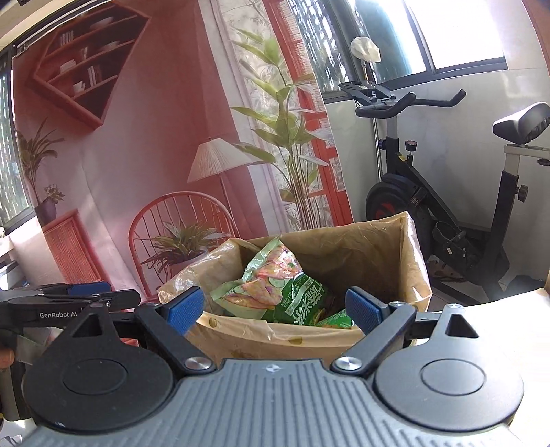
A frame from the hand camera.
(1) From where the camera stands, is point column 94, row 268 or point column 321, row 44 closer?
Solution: Point column 94, row 268 is closer.
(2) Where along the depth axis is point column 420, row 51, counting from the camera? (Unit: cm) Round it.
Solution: Its depth is about 95 centimetres.
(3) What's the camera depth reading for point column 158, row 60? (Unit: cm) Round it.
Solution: Depth: 70 centimetres.
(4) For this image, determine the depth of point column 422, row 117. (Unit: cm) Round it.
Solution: Roughly 104 centimetres.
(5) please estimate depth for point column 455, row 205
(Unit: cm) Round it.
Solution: The depth is 104 centimetres.
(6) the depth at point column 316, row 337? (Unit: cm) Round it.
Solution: I'd say 17 centimetres.
